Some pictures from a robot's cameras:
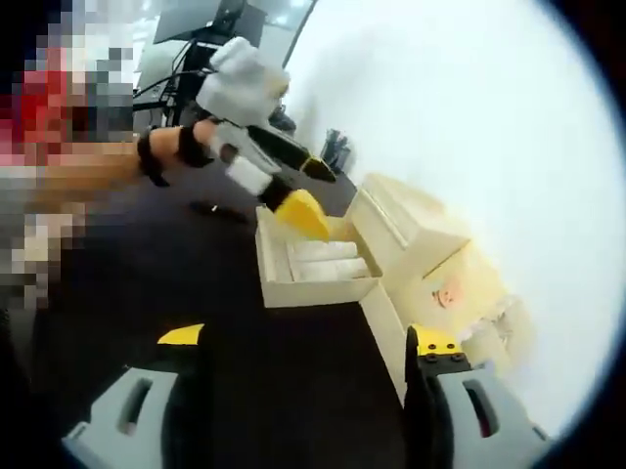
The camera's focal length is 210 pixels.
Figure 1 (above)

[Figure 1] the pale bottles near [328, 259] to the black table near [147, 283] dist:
257 millimetres.
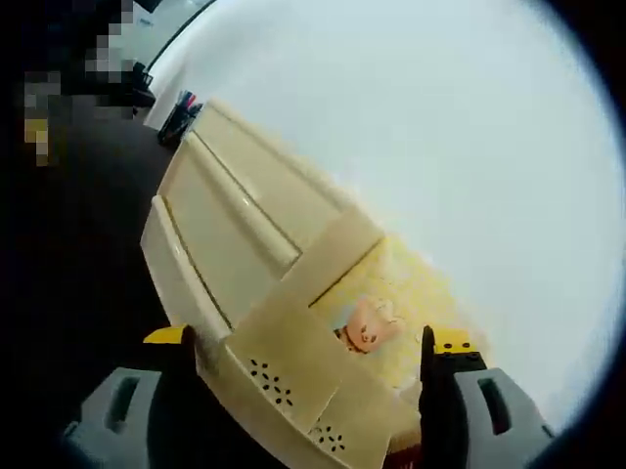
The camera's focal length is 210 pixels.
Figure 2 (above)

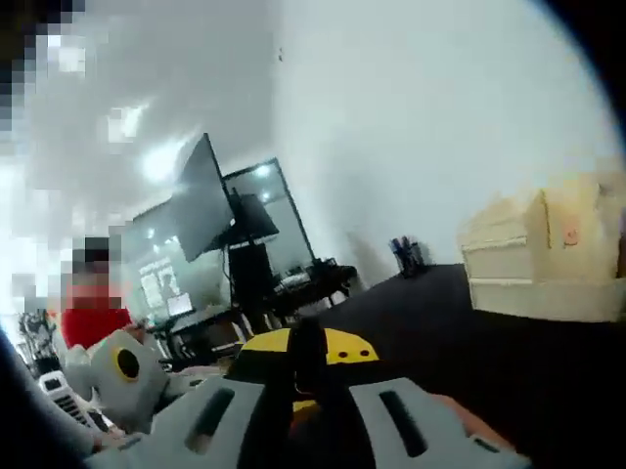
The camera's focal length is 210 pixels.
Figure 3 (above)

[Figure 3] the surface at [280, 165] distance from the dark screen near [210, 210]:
2147 millimetres.
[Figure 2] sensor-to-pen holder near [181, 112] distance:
362 millimetres.
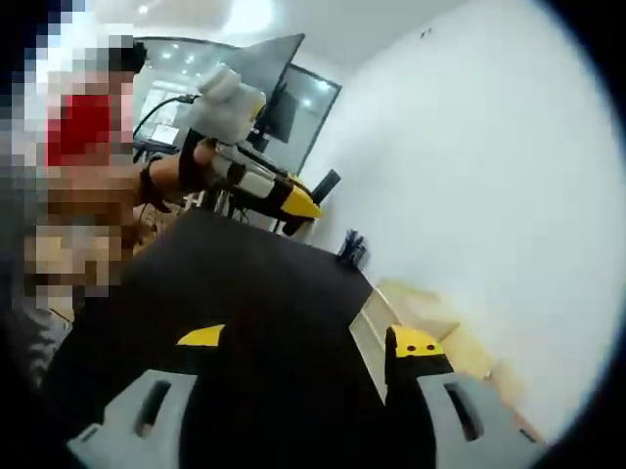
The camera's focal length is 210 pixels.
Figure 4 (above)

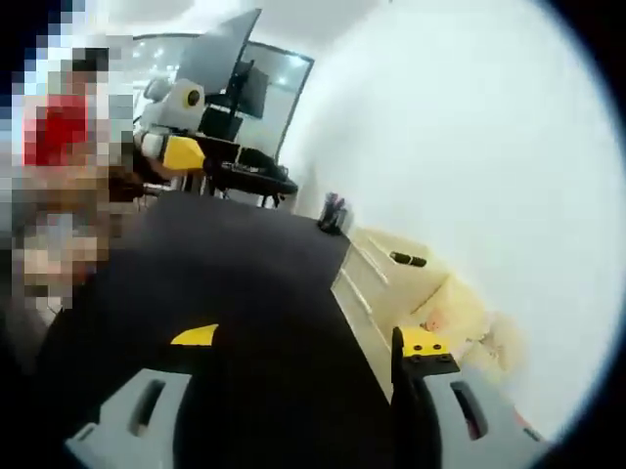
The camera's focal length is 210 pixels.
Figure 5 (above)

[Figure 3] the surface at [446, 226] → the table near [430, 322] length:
337 millimetres.
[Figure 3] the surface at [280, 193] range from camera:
2635 millimetres.
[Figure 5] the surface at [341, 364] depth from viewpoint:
252 millimetres.
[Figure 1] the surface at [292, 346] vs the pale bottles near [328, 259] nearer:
The surface at [292, 346].
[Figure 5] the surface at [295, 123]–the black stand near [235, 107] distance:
1182 millimetres.
